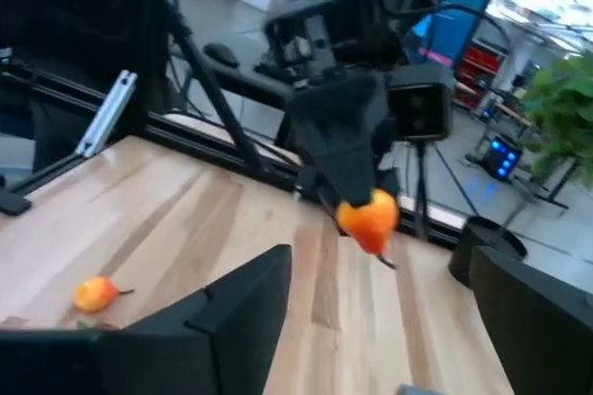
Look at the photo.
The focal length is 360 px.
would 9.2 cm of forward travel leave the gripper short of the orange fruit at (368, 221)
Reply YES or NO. NO
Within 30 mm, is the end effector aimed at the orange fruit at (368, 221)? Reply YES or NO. YES
